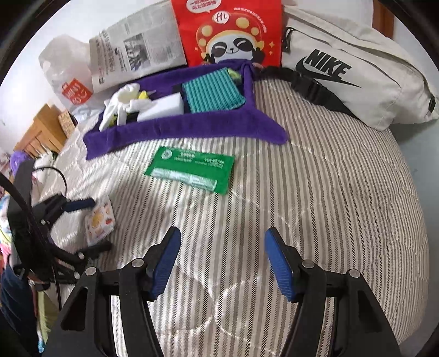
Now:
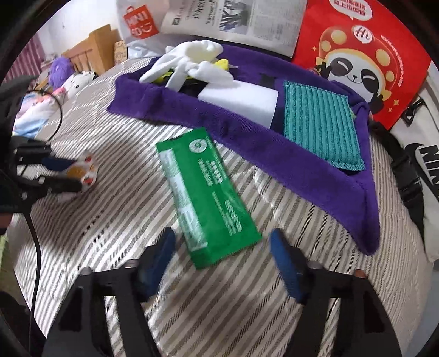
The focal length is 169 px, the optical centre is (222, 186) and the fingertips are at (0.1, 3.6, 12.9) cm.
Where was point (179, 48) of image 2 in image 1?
[113, 99]
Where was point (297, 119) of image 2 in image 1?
[195, 100]
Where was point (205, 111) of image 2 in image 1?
[145, 126]
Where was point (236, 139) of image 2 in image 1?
[166, 131]
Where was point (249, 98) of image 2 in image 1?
[166, 105]
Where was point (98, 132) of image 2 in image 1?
[88, 174]
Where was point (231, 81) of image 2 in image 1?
[151, 103]
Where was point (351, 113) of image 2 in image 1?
[233, 75]
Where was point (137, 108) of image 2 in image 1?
[107, 146]
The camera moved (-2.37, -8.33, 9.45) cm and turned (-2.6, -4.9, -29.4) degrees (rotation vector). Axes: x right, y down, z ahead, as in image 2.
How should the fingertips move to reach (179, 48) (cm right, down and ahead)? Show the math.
Same point in image 1: (113, 99)
Lens distortion: too large to triangulate
Depth ≈ 16.7 cm
Right of the camera ≈ -5.9 cm
Down from the camera ≈ -18.8 cm
Offset = (right, down, depth) − fingertips = (-5.9, -18.8, 16.7) − (0.1, 3.6, 12.9) = (-6.0, -22.4, 3.8) cm
Would the fingertips close on that exact spot? no
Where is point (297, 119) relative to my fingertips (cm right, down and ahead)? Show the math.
Same point in image 1: (195, 100)
Lens distortion: too large to triangulate
Depth ≈ 15.3 cm
Right of the camera ≈ 7.7 cm
Down from the camera ≈ -7.0 cm
Offset = (right, down, depth) − fingertips = (7.7, -7.0, 15.3) − (0.1, 3.6, 12.9) = (7.6, -10.6, 2.4) cm
Would the fingertips close on that exact spot? no
